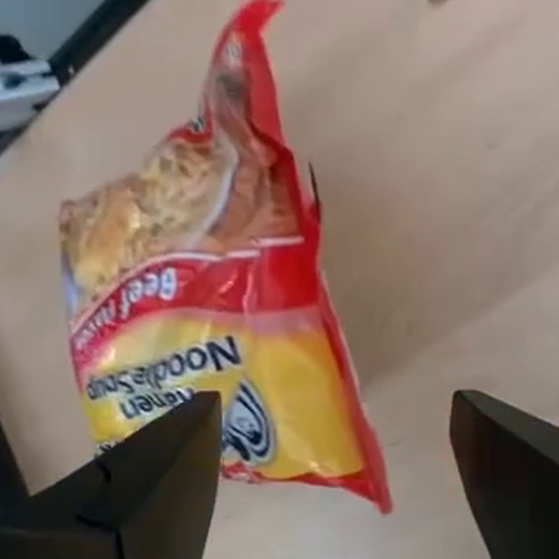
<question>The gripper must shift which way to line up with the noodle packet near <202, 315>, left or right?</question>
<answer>Left</answer>
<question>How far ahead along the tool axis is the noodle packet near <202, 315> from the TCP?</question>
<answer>Approximately 37mm</answer>
